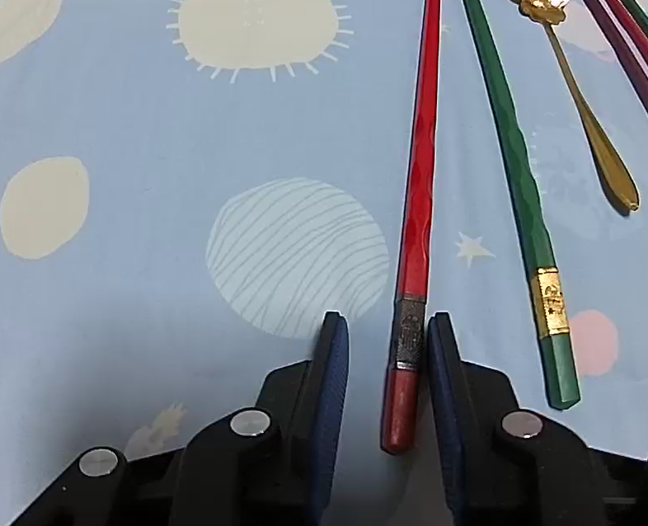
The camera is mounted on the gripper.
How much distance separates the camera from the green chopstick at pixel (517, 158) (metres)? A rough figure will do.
~0.15 meters.

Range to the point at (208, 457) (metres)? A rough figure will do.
~0.08 meters.

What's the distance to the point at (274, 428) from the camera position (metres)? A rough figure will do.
~0.08 meters.

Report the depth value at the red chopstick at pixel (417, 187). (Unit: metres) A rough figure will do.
~0.14 meters.

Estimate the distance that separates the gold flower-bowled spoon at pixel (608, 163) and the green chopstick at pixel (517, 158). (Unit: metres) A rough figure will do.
~0.04 meters.

